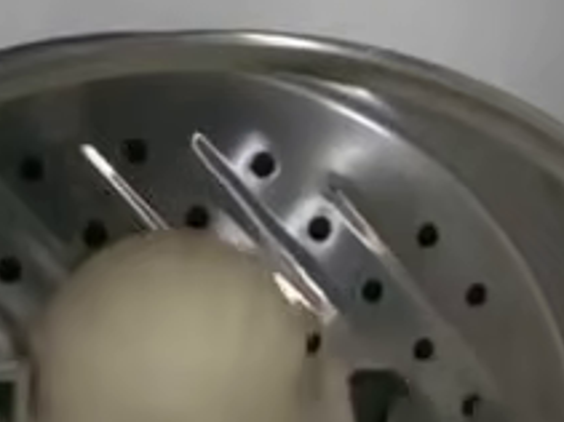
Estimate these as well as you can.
Operator: Depth estimate for the spot at pixel (102, 228), please. Report lengths in inches. Digits only.
Robot: 9.1
Operator: By how much does the camera's distance to the spot at pixel (530, 273) exceed its distance to the spot at pixel (143, 65) (inches)? Digits only.
Robot: 4.3
Operator: Could you tell me how far apart the spot at pixel (479, 279) and the spot at pixel (172, 126) really are (inches)? Digits only.
Robot: 4.0
Operator: Tell me: the spot at pixel (479, 279) or the spot at pixel (172, 126), which is nearer the camera?
Robot: spot at pixel (172, 126)
Operator: How far into the scene is the spot at pixel (506, 188), counting from the camera (inches)? Digits only.
Robot: 10.1
Operator: What distance separates the spot at pixel (538, 399) from the spot at pixel (143, 65) (inches)? Digits only.
Robot: 7.0
Operator: How far away from the viewer does the spot at pixel (538, 399) sit (inches)? Digits only.
Robot: 11.2
